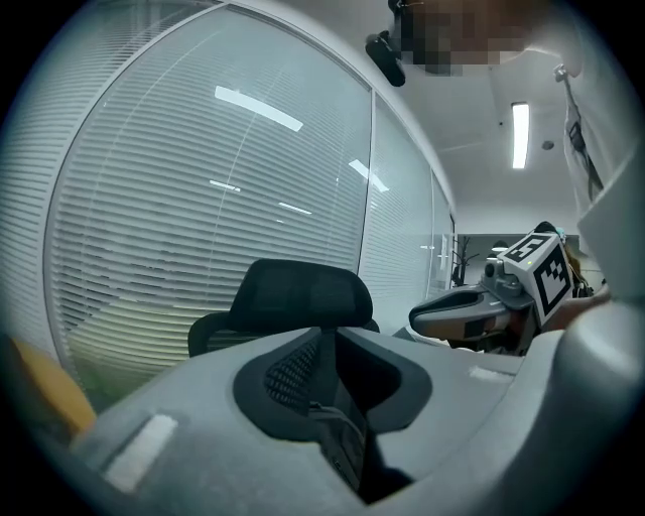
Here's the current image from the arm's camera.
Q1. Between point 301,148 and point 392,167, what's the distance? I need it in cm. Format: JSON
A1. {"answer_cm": 62.2}

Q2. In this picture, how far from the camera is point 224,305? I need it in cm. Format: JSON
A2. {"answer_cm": 35.7}

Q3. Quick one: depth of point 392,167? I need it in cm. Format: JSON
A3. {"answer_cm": 80.4}

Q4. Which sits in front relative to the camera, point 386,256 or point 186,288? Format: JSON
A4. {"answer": "point 186,288"}

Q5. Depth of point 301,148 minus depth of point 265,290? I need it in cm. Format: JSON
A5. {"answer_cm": 16.2}

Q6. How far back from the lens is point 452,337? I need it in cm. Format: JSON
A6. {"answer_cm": 10.8}

